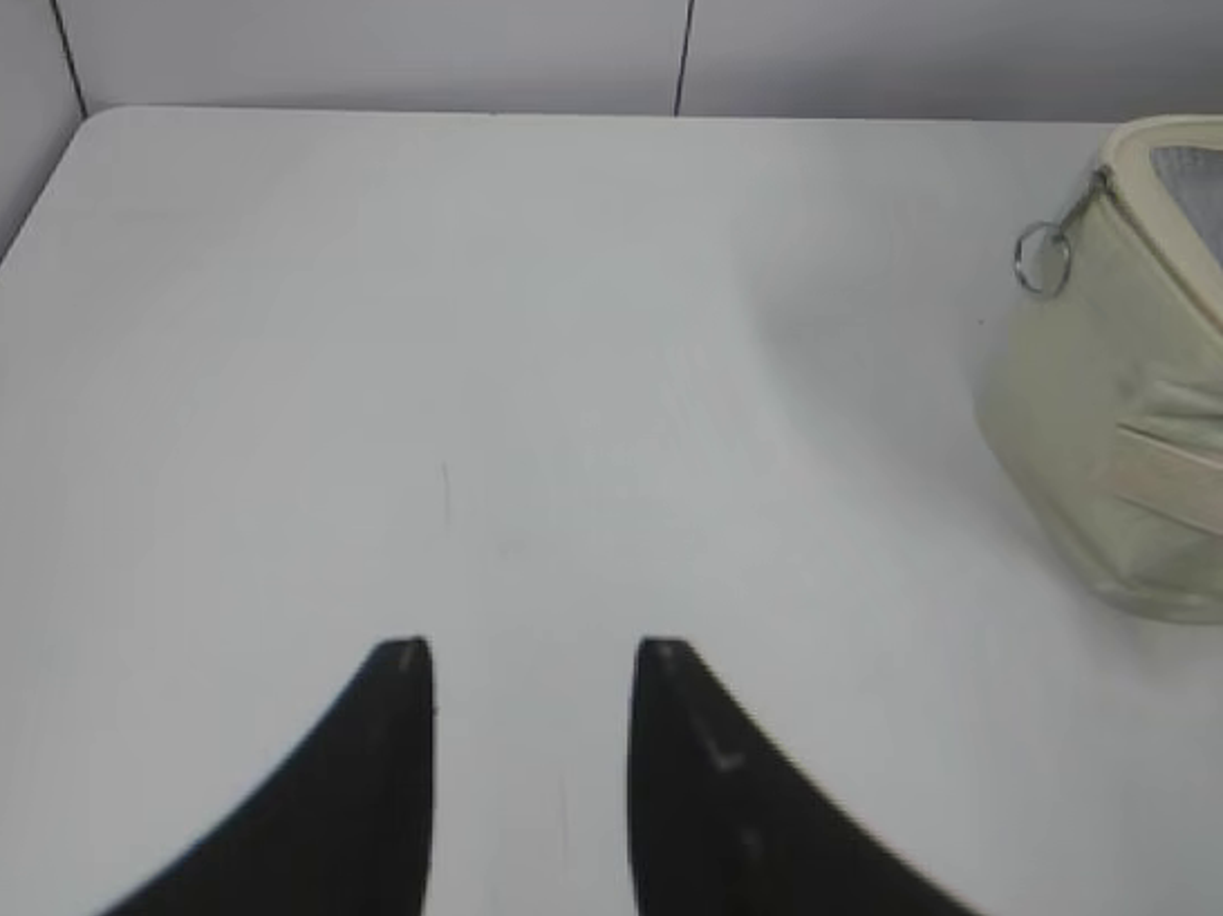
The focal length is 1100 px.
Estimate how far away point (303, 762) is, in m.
0.089
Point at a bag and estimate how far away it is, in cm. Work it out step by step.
Position in the image: (1112, 381)
Edge pixels: (1098, 153), (1098, 594)
Size in the image = 594 − 153 = 441 px
Actual size ≈ 16.2 cm
Depth = focal length × actual size / size in the image = 1100 × 16.2 / 441 = 40.4 cm
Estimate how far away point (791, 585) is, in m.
0.408
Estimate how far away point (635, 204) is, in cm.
57.9
